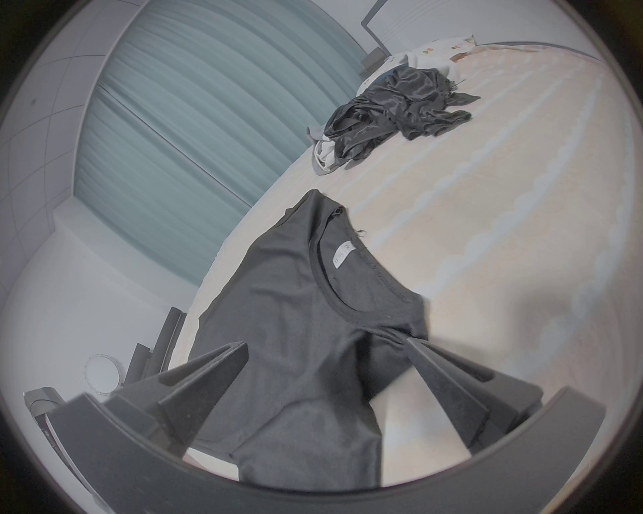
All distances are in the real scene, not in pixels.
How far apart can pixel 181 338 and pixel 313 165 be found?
1039mm

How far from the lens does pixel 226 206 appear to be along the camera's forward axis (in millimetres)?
1582

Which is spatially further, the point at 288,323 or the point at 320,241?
the point at 320,241

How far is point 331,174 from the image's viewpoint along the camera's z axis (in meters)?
0.40

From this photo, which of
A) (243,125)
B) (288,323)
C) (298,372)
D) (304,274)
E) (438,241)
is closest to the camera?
(438,241)

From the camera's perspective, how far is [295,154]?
137.4 centimetres

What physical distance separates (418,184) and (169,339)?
2685 mm

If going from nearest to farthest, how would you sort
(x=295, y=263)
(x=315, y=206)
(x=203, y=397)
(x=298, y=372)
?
(x=203, y=397), (x=298, y=372), (x=295, y=263), (x=315, y=206)

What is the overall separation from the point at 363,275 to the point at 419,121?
0.27 m

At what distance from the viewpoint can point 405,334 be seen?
0.10 meters

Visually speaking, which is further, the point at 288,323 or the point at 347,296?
the point at 288,323

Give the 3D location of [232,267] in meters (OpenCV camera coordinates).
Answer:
(-0.332, 0.041, 0.604)

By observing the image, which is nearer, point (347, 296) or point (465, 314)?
point (465, 314)

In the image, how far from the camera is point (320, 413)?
0.11m

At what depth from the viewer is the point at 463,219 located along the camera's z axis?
0.12 meters

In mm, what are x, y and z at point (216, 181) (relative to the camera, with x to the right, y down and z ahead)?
(-978, -703, 1396)

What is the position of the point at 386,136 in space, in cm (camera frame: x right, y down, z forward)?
(13.4, -24.7, 29.9)

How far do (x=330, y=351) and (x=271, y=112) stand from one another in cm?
162.5

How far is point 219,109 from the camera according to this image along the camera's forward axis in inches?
39.21

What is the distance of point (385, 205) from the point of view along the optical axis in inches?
7.77

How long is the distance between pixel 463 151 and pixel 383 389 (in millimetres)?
249

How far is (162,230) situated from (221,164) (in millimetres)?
1128

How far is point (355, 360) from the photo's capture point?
0.389 feet
